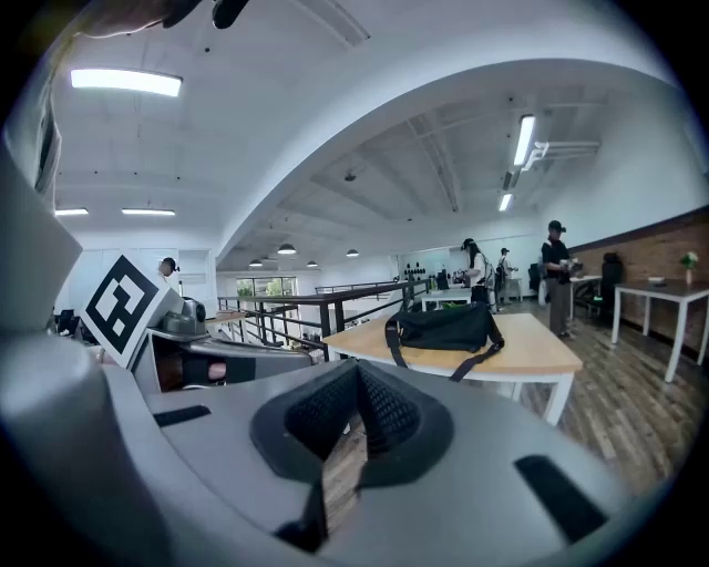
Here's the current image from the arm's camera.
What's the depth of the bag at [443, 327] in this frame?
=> The bag at [443, 327] sits about 2.3 ft away.
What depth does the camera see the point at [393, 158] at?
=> The camera is 10.2 ft from the point at [393, 158].
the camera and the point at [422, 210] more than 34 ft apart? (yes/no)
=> No.
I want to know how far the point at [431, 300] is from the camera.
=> Close to 8.4 ft.
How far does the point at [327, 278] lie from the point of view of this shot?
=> Roughly 21.4 ft.
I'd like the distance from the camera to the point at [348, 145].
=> Its depth is about 3.6 ft.
